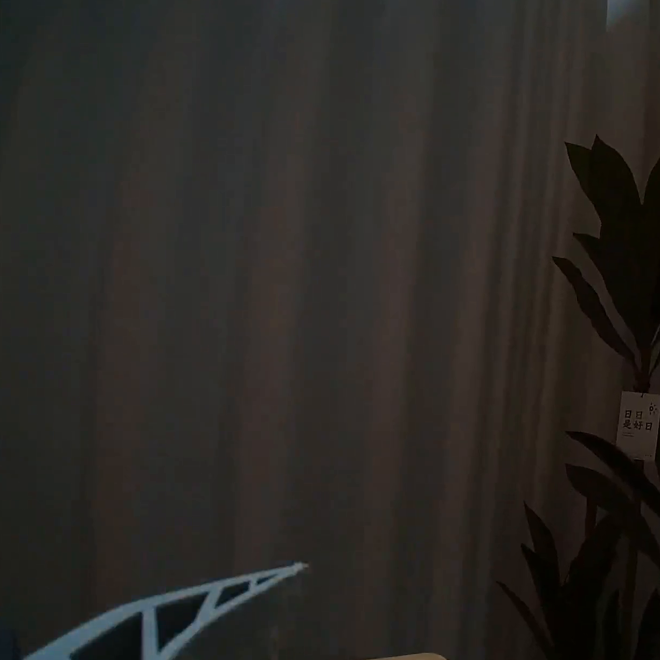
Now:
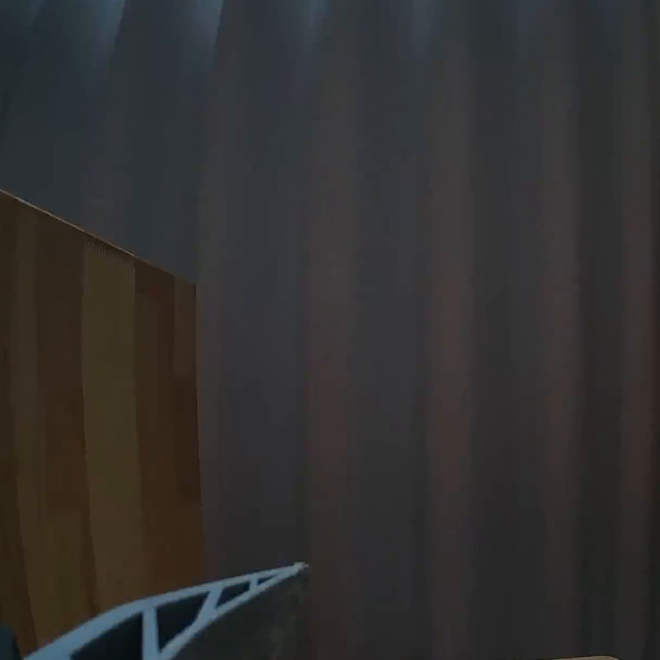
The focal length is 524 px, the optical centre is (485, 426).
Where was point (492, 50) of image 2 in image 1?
[357, 17]
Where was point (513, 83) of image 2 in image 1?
[373, 55]
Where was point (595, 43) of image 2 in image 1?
[461, 33]
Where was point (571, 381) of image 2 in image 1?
[402, 370]
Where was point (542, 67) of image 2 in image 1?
[405, 44]
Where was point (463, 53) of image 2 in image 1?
[326, 13]
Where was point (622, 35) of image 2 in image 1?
[490, 31]
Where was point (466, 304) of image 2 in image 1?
[296, 276]
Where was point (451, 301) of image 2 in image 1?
[279, 271]
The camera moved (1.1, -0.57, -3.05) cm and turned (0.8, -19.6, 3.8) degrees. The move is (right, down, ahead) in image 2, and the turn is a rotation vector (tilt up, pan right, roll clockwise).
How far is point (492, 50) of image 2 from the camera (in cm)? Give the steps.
Match in image 1: (357, 17)
Lens distortion: too large to triangulate
Depth by eye ~ 102.4 cm
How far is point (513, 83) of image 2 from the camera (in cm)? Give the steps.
Match in image 1: (373, 55)
Lens distortion: too large to triangulate
Depth by eye ~ 103.6 cm
